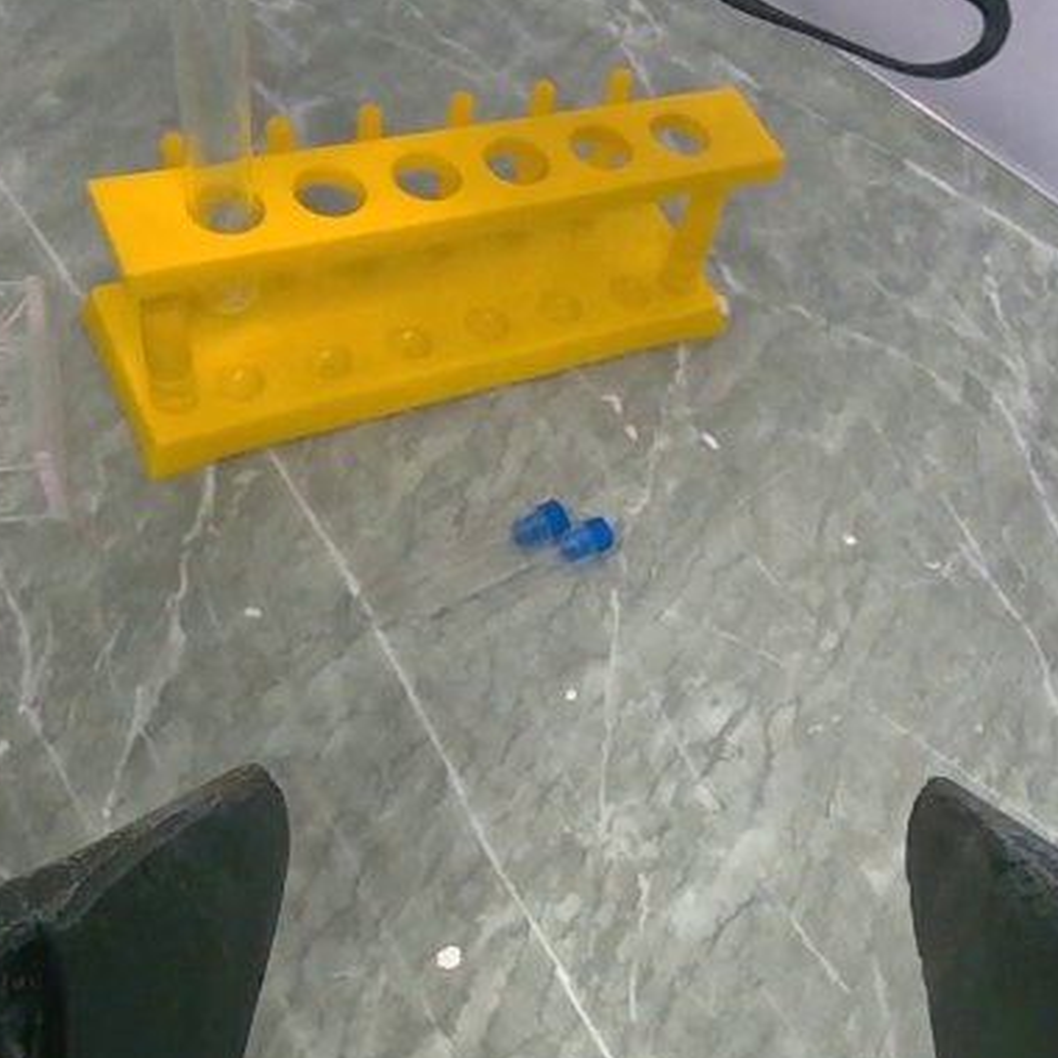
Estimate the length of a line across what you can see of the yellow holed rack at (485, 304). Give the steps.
Real size ~ 24.9 cm
Opposite edges: (91, 327), (779, 151)
Size in the image = sqrt((779 - 91)**2 + (327 - 151)**2) = 710 px
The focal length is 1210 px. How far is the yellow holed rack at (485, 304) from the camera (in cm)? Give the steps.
Distance = focal length * real size / size in the image = 1210 * 24.9 / 710 = 42.4 cm
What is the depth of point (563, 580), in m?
0.43
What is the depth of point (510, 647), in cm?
41.2
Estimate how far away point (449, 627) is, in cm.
41.0
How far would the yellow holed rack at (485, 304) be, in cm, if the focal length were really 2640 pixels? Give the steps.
Distance = focal length * real size / size in the image = 2640 * 24.9 / 710 = 92.6 cm
